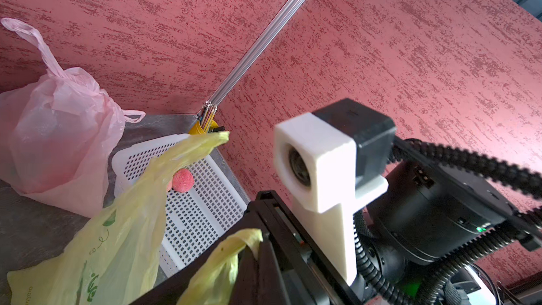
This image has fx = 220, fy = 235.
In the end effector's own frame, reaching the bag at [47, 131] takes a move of 13.8 in left, 3.1 in down and 10.3 in forward.
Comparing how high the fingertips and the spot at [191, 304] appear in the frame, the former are higher.
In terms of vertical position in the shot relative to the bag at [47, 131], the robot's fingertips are further down.
